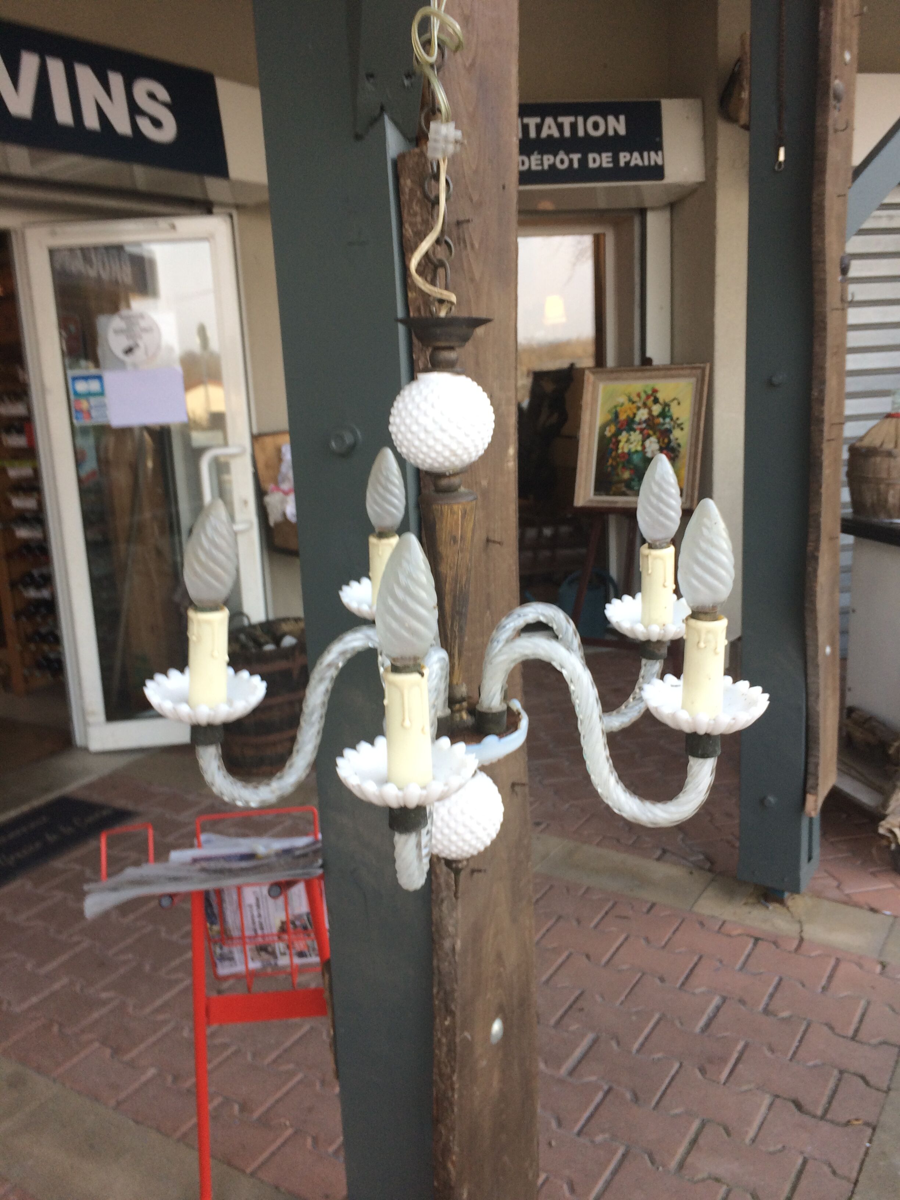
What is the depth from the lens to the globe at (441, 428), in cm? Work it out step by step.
Edges: (389, 422), (494, 422)
Physical size across the line of sight ≈ 7.4 cm
Size in the image = 494 − 389 = 105 px
Focal length ≈ 1010 px
Distance from the camera = focal length × physical size / size in the image = 1010 × 7.4 / 105 = 71.2 cm
